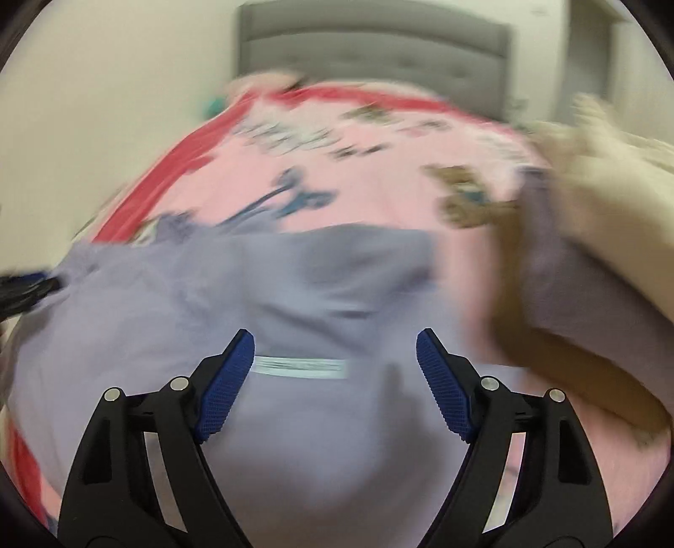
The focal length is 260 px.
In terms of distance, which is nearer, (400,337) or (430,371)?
(430,371)

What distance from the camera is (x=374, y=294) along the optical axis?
209mm

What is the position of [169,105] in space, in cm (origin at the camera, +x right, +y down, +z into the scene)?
(-62.0, -60.9, 69.1)

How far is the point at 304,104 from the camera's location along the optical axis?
695 millimetres

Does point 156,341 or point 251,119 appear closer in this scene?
point 156,341

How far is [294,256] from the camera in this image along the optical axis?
21.9 cm

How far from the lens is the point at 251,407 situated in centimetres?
14.8

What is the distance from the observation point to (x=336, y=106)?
0.669 metres

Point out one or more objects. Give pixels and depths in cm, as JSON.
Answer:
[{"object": "white label", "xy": [301, 366], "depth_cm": 17.2}]

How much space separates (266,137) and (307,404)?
0.532 metres

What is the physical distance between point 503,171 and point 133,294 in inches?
25.68

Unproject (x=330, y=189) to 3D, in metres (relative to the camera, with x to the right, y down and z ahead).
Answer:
(-0.007, -0.111, 0.363)

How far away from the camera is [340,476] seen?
124 millimetres

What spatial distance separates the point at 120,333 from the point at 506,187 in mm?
605

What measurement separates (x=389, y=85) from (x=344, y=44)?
18.34 inches

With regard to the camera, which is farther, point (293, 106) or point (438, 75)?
point (438, 75)

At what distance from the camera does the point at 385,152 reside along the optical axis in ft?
1.495

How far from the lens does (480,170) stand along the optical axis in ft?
1.416
